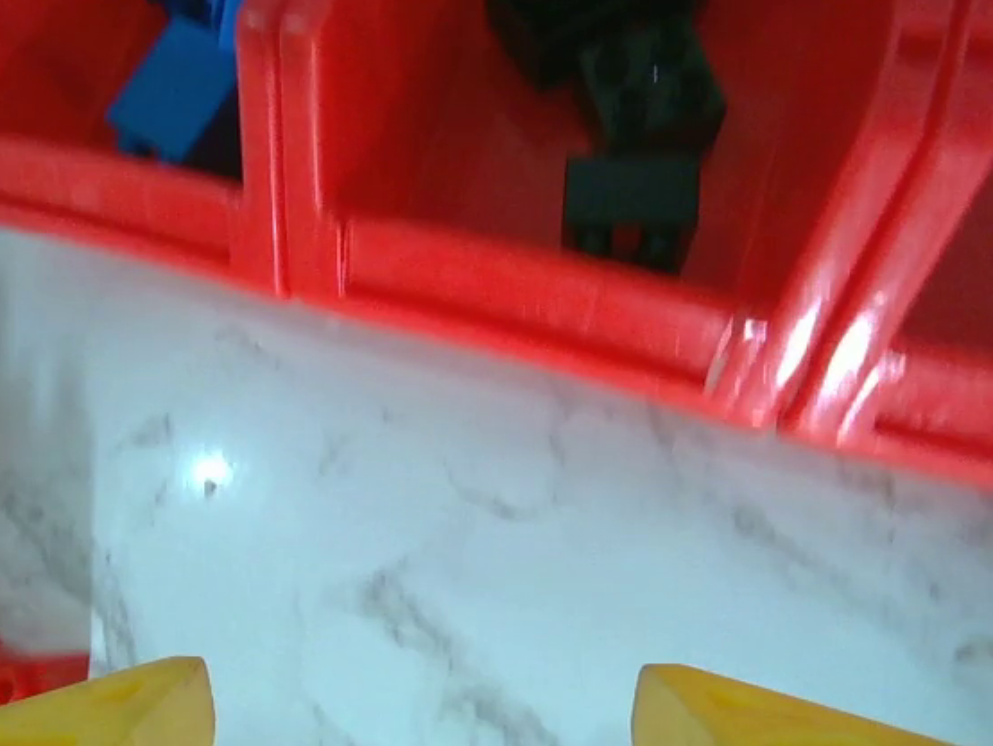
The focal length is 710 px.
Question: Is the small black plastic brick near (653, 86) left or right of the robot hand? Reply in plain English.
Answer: My answer: right.

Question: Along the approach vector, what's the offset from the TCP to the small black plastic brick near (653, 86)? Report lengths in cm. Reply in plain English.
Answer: 14.0 cm from the fingertips.

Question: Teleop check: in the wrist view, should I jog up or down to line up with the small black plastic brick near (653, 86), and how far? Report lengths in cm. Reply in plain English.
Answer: That's 7.6 cm up, gripper frame.

